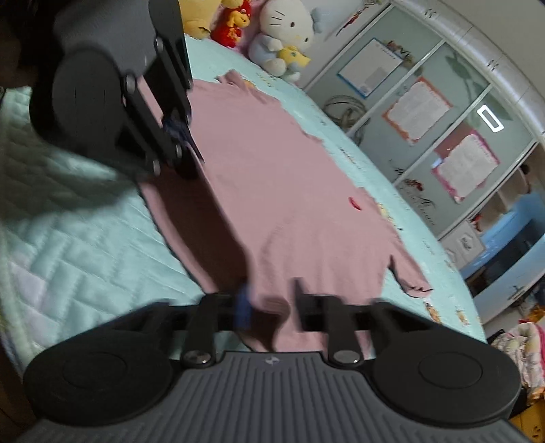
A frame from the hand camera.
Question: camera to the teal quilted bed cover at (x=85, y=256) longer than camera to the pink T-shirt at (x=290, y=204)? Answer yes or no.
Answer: No.

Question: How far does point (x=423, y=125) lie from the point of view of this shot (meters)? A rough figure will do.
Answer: 2.01m, roughly.

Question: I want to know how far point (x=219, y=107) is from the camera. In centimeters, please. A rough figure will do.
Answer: Around 38cm.

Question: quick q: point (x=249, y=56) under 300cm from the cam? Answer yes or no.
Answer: Yes.

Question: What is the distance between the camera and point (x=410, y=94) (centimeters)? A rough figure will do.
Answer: Close to 201cm.

